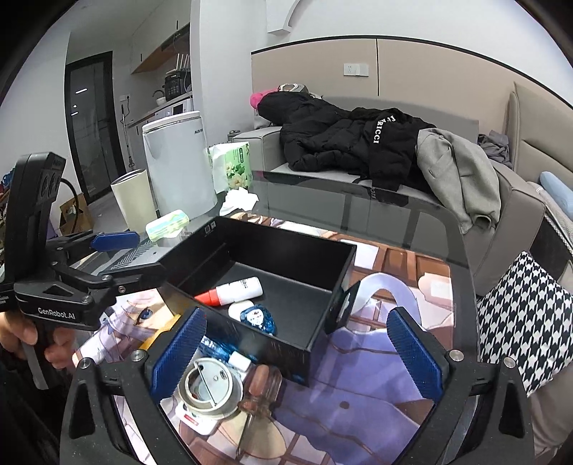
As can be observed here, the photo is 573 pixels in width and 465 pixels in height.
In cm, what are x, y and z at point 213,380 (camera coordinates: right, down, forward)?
(-6.8, 10.7, 14.6)

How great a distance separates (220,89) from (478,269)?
1.867 m

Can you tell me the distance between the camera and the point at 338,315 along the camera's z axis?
17.5 centimetres

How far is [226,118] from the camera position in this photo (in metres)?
1.379

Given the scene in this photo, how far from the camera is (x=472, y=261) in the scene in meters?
0.647

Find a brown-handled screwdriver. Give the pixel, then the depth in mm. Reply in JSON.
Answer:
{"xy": [259, 390], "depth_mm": 140}

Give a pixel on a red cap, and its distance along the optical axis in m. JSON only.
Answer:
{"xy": [209, 297], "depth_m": 0.228}

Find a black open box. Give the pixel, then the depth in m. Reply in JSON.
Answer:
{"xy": [286, 246], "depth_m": 0.244}

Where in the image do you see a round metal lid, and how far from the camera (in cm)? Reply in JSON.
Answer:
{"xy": [210, 387], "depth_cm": 14.0}

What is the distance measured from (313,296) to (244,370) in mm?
117

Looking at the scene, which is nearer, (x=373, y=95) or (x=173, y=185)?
(x=173, y=185)

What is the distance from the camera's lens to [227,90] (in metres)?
1.275

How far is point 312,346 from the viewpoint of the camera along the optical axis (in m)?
0.124

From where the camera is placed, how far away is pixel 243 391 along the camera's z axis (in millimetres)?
146

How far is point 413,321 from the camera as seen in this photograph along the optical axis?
89mm

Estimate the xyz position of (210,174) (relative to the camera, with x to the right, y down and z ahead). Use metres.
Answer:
(-0.193, -0.166, 0.446)

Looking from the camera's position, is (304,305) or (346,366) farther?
(304,305)

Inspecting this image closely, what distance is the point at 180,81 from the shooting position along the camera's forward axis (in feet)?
4.130

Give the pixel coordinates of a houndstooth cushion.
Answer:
(519, 315)

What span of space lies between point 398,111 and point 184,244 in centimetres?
87.2

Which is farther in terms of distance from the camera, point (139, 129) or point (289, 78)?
point (139, 129)

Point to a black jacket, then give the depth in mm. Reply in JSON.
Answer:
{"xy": [358, 142], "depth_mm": 793}

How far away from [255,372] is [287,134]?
3.216 feet
